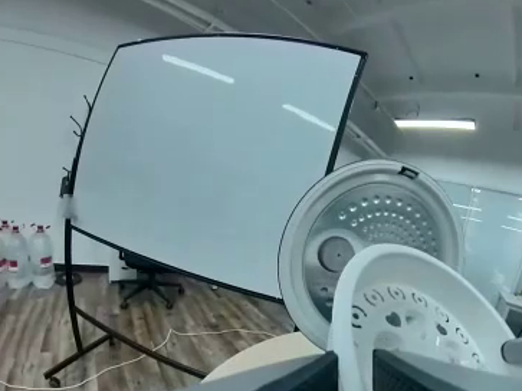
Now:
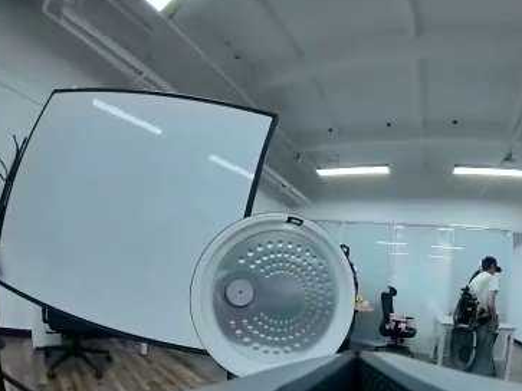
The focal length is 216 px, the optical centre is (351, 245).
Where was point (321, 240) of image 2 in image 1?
[434, 199]
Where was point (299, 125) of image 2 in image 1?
[378, 72]
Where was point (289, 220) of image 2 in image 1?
[402, 172]
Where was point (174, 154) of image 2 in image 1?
[253, 97]
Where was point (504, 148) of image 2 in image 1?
out of view
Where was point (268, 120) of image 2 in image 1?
[356, 58]
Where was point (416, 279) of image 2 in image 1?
[486, 250]
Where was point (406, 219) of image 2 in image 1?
[486, 183]
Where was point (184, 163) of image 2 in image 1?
[264, 105]
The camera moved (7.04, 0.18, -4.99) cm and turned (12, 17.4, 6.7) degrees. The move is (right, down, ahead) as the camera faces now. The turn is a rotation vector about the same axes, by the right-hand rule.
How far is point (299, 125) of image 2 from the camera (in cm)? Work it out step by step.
Same point in image 1: (378, 72)
Lens distortion: too large to triangulate
Estimated depth ≈ 361.6 cm
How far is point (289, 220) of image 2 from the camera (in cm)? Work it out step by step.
Same point in image 1: (402, 172)
Lens distortion: small
Without the rotation = (402, 172) rotated by (-12, -17.4, -6.7) degrees = (329, 220)
Parallax in x = 329 - 289 = 40 px
Pixels from centre = 329 - 351 = -22 px
Depth = (focal length × move right - pixels from centre × move ahead) / parallax = (216 × 7.04 - (-22) × (-4.99)) / 40 = (1520.64 - 109.78) / 40 = 1410.86 / 40 = 35.3 cm
